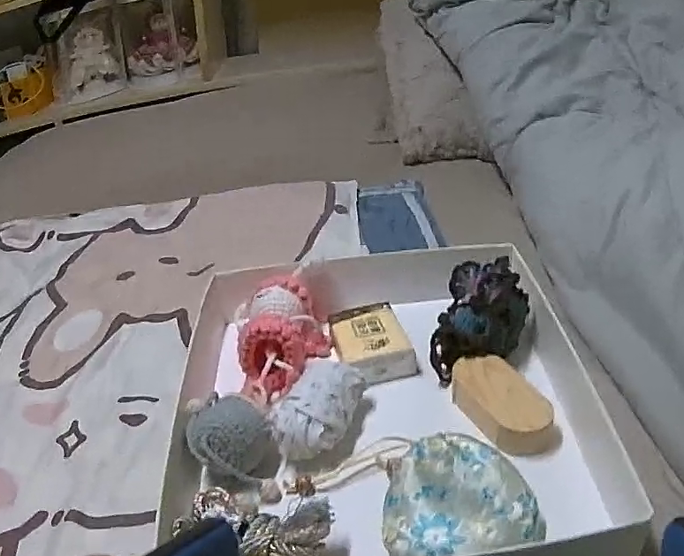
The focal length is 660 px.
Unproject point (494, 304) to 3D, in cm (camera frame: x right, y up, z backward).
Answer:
(11.3, -1.9, -48.2)

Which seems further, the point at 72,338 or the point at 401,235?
the point at 401,235

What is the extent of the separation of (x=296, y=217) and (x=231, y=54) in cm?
93.1

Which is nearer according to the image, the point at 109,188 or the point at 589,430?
the point at 589,430

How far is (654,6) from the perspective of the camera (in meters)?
0.768

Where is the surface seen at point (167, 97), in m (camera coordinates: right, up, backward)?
(-0.368, 0.375, -1.299)

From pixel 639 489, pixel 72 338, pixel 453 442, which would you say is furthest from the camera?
pixel 72 338

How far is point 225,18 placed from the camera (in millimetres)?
1474

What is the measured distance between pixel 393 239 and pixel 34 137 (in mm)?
943

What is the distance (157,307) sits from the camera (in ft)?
2.088

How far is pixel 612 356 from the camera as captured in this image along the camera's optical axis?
0.497m

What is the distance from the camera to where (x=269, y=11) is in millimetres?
1466

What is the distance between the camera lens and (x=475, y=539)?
328mm

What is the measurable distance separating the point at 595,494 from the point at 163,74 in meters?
1.244

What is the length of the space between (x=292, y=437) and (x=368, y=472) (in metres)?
0.056

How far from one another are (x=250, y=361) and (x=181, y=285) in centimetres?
20.9

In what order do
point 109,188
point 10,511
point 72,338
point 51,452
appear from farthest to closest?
1. point 109,188
2. point 72,338
3. point 51,452
4. point 10,511

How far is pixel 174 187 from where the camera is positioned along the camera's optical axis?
0.920 m

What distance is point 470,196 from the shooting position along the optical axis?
81.9cm

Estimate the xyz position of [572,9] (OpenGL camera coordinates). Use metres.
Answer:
(0.311, 0.395, -0.847)

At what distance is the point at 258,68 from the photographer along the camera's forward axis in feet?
4.381

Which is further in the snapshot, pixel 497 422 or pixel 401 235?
pixel 401 235

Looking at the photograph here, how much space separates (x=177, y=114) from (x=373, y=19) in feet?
1.796
